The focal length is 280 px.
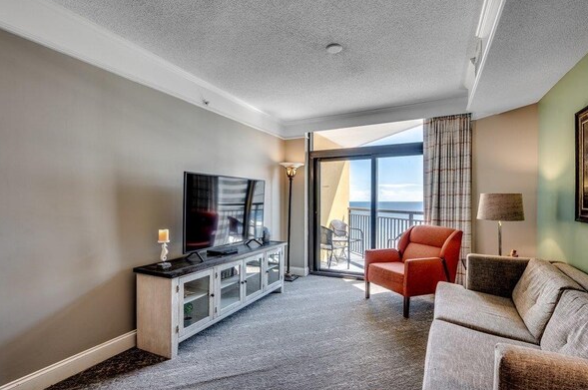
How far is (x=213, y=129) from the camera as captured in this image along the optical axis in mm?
3340

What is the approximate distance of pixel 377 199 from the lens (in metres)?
4.35

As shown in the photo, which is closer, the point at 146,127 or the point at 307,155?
the point at 146,127

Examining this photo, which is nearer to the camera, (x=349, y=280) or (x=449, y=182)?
(x=449, y=182)

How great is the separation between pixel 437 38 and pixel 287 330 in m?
2.88

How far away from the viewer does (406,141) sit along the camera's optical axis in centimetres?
406

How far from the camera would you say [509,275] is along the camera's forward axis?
2307 mm

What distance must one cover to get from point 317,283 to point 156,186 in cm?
263

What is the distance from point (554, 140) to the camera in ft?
8.39

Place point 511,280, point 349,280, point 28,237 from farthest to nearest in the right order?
1. point 349,280
2. point 511,280
3. point 28,237

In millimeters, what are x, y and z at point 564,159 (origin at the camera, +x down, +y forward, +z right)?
(-309, 2333, 2323)

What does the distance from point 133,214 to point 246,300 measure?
1.46 meters

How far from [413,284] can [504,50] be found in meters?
2.24

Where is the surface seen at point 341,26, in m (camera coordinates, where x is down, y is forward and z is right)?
(-1.28, 2.09, 0.37)

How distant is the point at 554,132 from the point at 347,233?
3.01 metres

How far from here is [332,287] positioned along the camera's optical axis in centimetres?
397

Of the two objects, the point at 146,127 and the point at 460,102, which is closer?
the point at 146,127

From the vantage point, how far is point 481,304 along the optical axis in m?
2.10

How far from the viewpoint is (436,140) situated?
3676 mm

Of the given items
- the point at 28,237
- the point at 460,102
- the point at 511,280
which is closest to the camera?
the point at 28,237

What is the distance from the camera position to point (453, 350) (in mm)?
1493

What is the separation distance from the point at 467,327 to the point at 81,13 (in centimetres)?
341

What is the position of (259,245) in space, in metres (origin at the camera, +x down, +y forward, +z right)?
(0.63, 3.52, -0.43)
